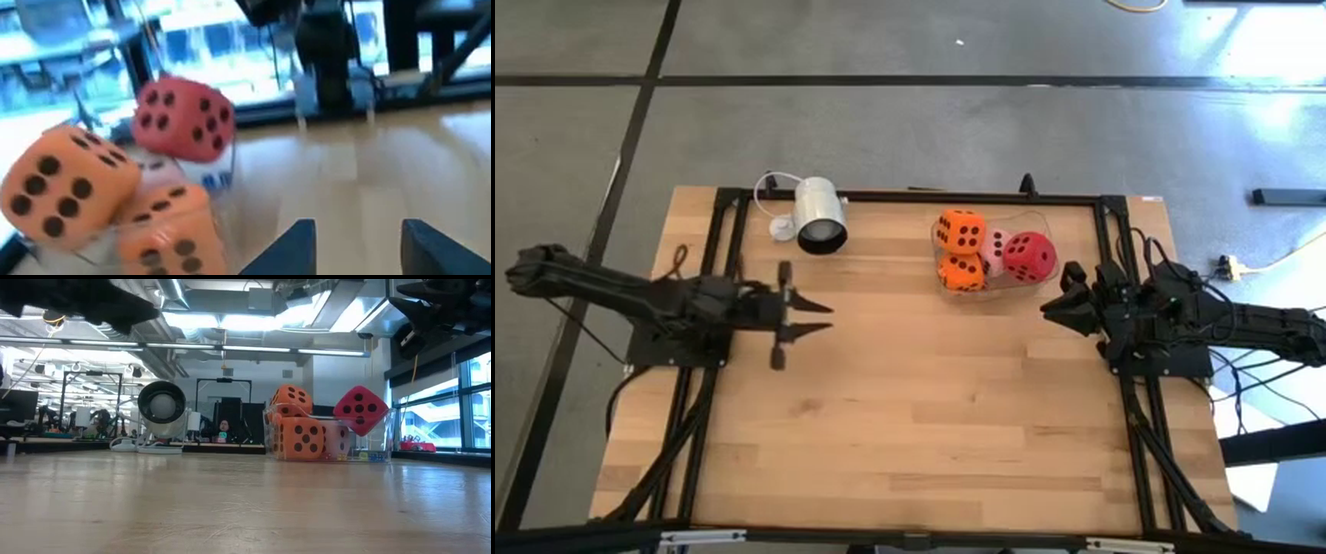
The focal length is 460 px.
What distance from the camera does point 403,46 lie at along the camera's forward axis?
1.051 meters

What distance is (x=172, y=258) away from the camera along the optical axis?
1.290 feet

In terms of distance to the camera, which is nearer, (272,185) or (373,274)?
(373,274)

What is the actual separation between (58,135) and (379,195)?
33.7 centimetres

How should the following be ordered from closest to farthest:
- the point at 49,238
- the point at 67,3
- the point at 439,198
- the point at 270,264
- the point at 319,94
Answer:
the point at 270,264 → the point at 49,238 → the point at 439,198 → the point at 319,94 → the point at 67,3

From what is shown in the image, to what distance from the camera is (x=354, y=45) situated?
2.151 feet

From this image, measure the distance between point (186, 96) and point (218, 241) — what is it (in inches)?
6.36

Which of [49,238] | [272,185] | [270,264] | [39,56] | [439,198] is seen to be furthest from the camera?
[39,56]

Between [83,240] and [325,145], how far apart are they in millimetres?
376

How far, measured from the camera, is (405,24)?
3.361 feet

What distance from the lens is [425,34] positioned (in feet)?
3.374

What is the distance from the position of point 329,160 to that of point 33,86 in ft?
9.195

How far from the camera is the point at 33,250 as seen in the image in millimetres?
402

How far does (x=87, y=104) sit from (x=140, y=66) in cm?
134.8

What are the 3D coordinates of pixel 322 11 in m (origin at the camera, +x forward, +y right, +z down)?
(0.623, 0.108, -0.172)

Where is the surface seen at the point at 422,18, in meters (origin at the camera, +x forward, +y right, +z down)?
(0.985, 0.397, -0.267)

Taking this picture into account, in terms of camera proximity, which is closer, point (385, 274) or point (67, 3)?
point (385, 274)

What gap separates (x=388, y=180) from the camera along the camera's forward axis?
0.539m

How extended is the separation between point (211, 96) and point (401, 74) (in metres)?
0.414

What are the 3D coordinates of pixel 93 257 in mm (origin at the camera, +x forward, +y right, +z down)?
(392, -123, 100)

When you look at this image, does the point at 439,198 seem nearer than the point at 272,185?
Yes

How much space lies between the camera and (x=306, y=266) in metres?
0.079

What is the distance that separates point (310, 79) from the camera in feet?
2.716
